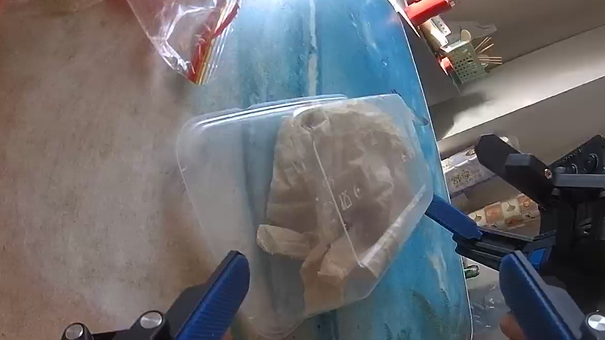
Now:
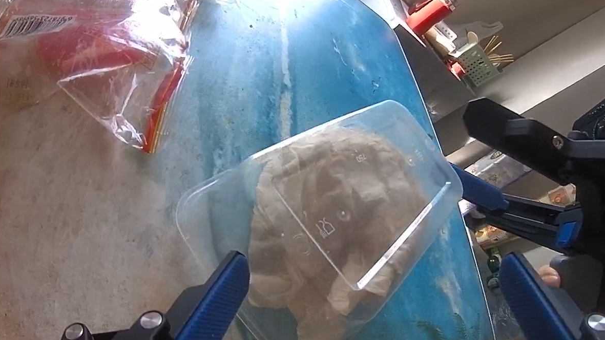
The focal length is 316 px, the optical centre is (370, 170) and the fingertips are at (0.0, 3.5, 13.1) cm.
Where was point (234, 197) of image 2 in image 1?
[267, 144]
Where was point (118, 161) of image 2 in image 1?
[157, 87]
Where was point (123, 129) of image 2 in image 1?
[168, 55]
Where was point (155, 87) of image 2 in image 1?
[201, 21]
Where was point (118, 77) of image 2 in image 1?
[170, 2]
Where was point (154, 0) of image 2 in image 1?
out of view
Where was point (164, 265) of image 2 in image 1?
[197, 202]
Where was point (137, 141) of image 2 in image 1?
[183, 69]
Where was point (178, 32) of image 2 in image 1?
out of view
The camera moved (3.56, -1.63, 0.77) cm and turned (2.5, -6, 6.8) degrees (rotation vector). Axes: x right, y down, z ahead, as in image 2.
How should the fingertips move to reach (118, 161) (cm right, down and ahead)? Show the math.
Same point in image 1: (157, 87)
Lens distortion: too large to triangulate
Depth by eye ≈ 11.5 cm
Right of the camera ≈ -12.1 cm
Down from the camera ≈ -0.4 cm
Offset = (right, down, depth) − fingertips = (-12.1, -0.4, 11.5) − (0.0, 3.5, 13.1) = (-12.1, -3.9, -1.6) cm
Would the fingertips close on that exact spot? no
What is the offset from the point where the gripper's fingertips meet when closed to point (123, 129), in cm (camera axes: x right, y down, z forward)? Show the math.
Same point in image 1: (168, 55)
Lens distortion: too large to triangulate
Depth by eye ≈ 11.4 cm
Right of the camera ≈ -11.7 cm
Down from the camera ≈ -1.9 cm
Offset = (right, down, depth) − fingertips = (-11.7, -1.9, 11.4) − (0.0, 3.5, 13.1) = (-11.7, -5.4, -1.7) cm
Would the fingertips close on that exact spot? no
